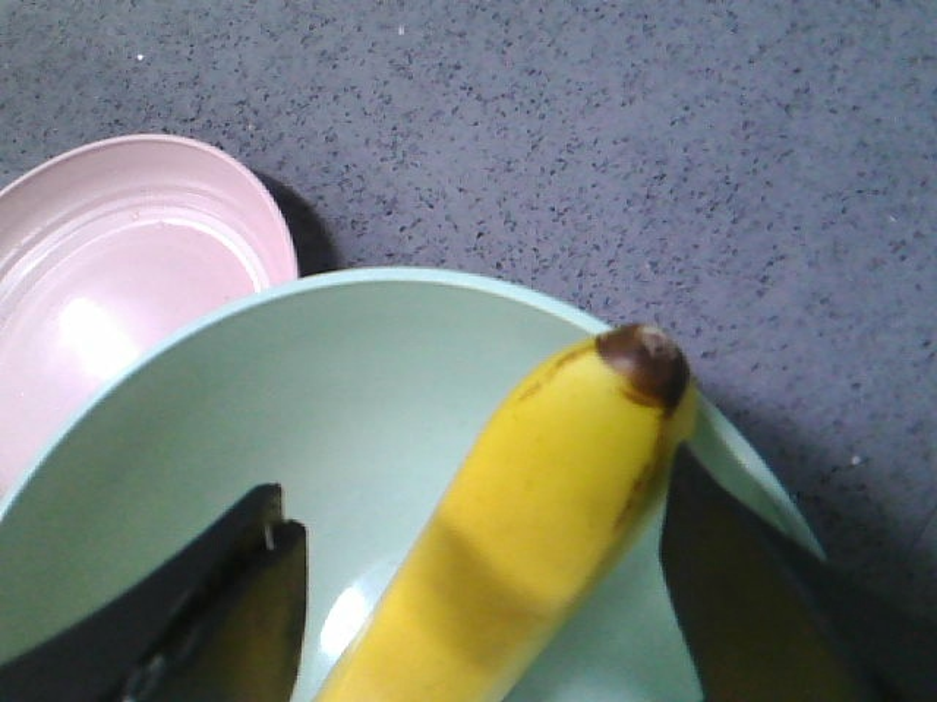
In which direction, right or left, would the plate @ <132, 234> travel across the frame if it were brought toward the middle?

right

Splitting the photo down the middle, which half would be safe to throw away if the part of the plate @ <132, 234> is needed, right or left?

right

